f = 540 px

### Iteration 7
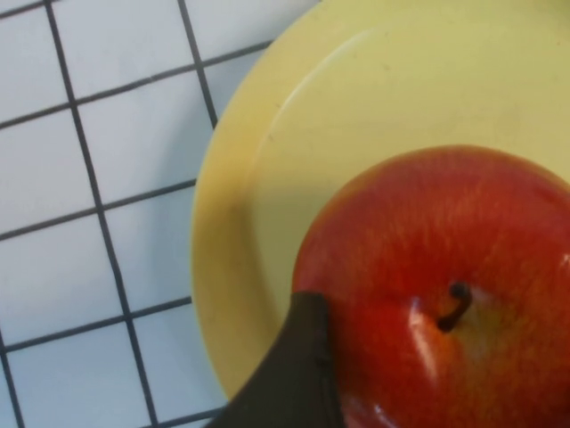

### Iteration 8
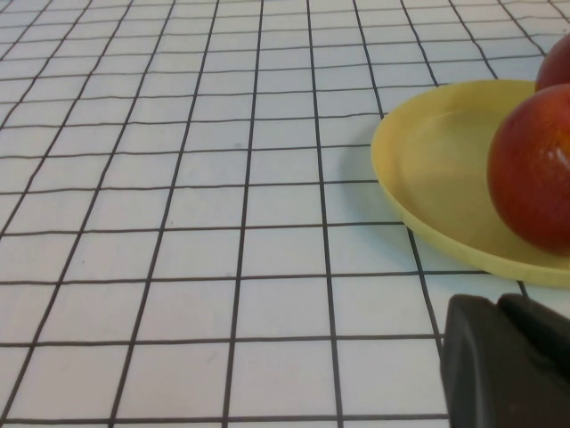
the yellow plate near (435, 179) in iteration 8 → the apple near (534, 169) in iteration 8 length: 88mm.
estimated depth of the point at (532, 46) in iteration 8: 457mm.
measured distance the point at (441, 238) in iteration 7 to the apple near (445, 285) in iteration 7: 8mm.
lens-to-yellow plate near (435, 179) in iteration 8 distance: 329mm.
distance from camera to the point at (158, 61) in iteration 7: 196mm.
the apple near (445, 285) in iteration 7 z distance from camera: 96mm.
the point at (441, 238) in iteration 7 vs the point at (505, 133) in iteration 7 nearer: The point at (441, 238) in iteration 7.
